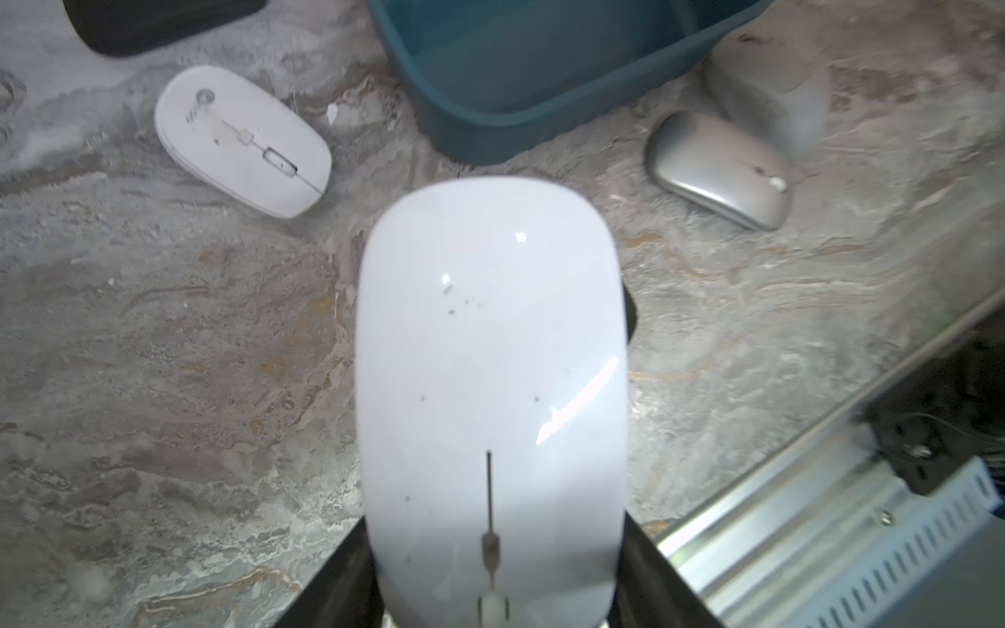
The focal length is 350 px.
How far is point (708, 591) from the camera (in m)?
0.234
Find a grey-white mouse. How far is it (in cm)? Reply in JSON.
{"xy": [713, 164], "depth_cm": 24.9}
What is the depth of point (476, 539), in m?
0.065
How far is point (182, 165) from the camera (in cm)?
19.9
